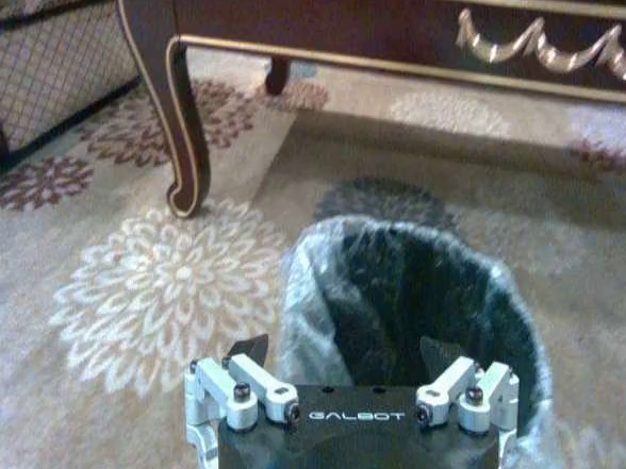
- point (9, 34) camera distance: 833 mm.
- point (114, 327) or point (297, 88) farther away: Point (297, 88).
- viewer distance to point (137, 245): 750 mm.
